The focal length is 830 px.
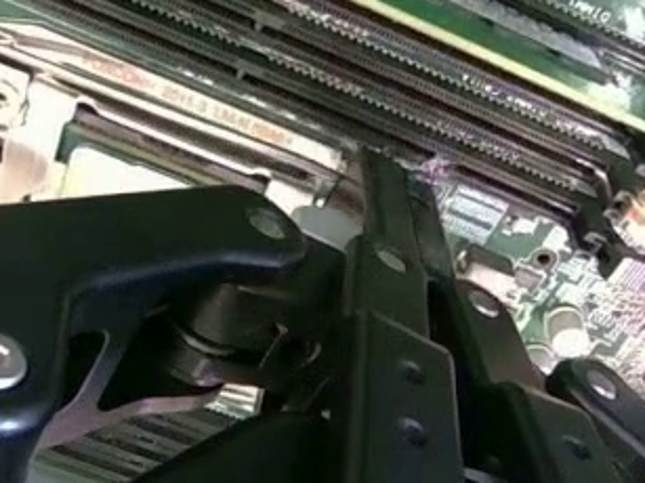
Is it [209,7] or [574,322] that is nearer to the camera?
[209,7]

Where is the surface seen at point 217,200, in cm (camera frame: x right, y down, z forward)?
(-1.4, -0.6, 11.3)

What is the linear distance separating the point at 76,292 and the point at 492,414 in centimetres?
5.0

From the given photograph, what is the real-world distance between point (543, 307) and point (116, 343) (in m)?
0.110

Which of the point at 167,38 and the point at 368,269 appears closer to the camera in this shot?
the point at 368,269

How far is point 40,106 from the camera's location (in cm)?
15.8

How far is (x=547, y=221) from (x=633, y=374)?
0.165ft

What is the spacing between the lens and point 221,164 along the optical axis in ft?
0.539

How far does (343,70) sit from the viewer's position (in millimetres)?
151

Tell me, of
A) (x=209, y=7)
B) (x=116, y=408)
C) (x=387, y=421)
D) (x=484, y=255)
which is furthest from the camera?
(x=484, y=255)

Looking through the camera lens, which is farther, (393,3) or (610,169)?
(610,169)

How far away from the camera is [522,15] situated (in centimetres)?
13.6

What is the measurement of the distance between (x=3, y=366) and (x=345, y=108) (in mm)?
96

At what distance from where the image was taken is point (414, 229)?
136 mm

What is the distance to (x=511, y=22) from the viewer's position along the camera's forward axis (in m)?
0.129

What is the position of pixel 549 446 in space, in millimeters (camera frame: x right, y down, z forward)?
(24, 22, 89)

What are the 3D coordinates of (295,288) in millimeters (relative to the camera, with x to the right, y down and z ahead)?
(-4, 6, 112)

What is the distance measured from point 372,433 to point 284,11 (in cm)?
9.1

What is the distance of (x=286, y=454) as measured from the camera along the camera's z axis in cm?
8.2

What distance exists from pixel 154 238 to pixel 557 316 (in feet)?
0.355

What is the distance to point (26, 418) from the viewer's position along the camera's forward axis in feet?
0.228

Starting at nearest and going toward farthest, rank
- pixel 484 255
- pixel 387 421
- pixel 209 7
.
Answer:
pixel 387 421
pixel 209 7
pixel 484 255

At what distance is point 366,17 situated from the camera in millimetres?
145
